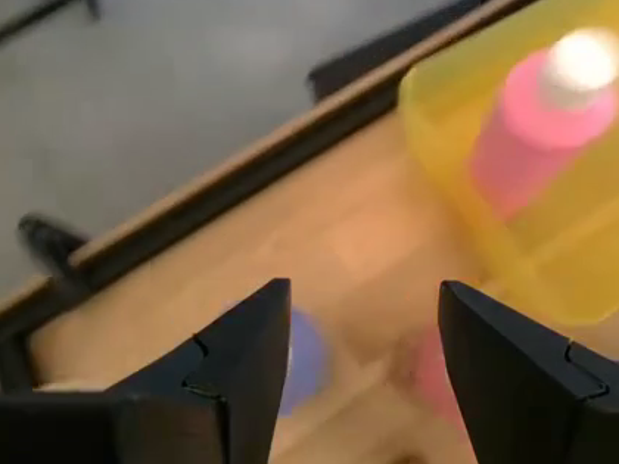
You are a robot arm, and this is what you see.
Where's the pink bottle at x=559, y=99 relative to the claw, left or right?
right
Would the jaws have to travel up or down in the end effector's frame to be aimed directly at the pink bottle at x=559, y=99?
up
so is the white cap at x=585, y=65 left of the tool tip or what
no
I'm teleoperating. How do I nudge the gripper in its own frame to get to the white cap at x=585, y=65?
98 mm to the right, 48 mm up and 106 mm forward
